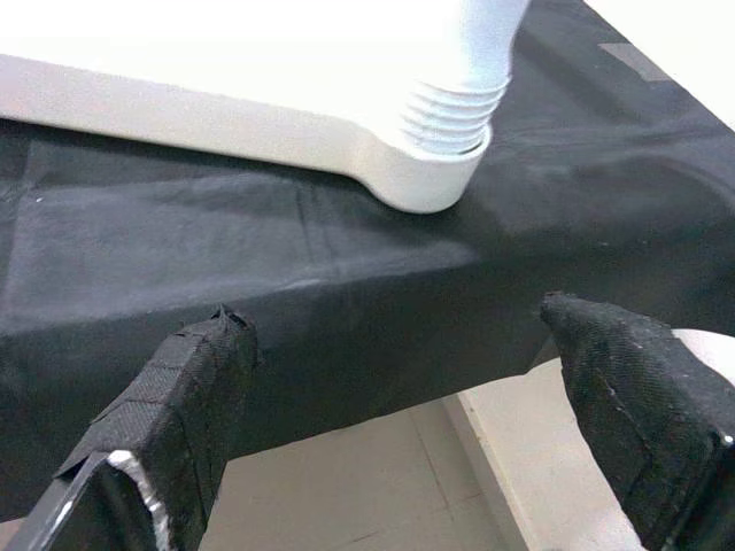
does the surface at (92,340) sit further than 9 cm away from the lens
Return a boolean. true
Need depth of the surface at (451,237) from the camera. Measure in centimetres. The depth is 24.4 cm.
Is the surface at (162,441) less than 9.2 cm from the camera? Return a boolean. true
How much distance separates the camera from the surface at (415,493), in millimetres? Looks like 815 mm.
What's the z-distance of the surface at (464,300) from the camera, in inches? About 9.8 in from the camera.
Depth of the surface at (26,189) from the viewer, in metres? Approximately 0.215 m.
